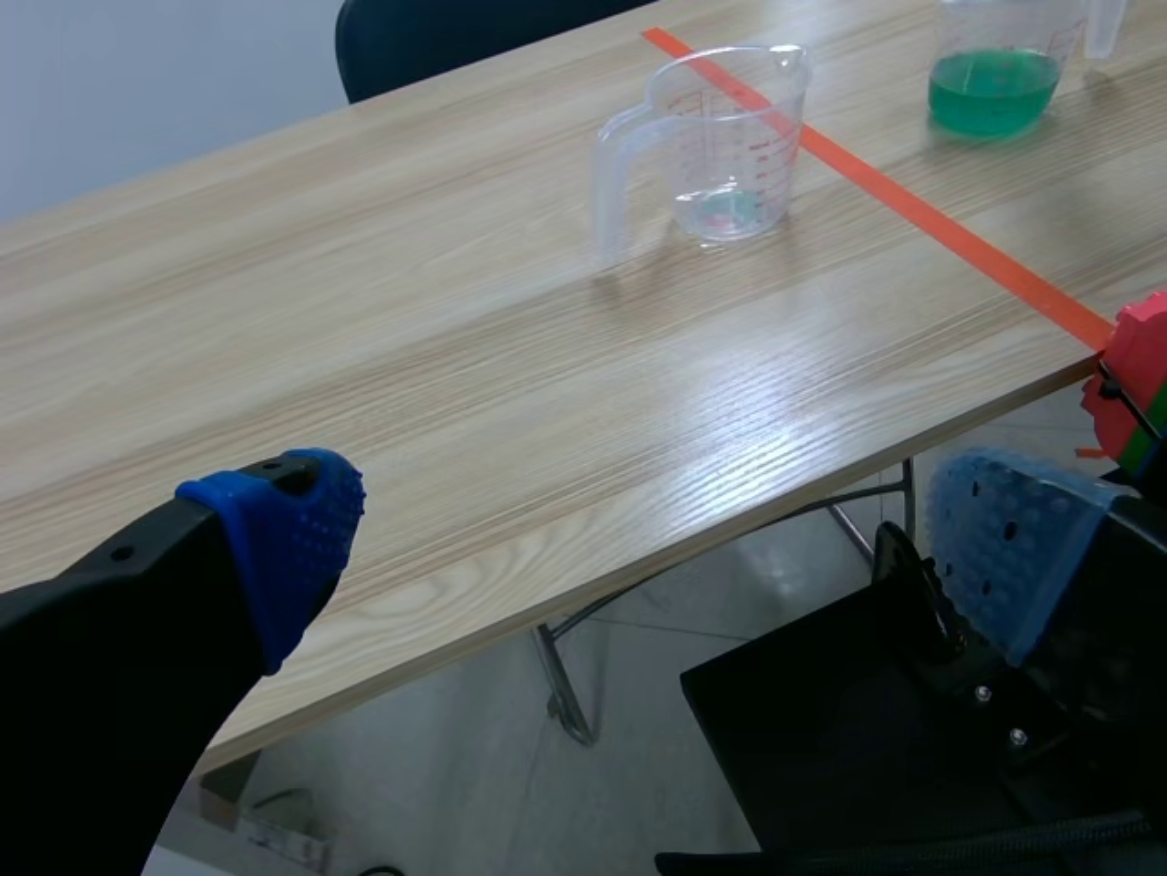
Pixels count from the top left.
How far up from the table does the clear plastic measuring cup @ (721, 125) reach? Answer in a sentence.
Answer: Its top is 3.3 inches up.
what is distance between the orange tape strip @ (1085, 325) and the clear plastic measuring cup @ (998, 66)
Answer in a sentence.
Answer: My estimate is 7.7 inches.
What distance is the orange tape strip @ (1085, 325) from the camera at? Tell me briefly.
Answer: Roughly 13.9 inches from the viewpoint.
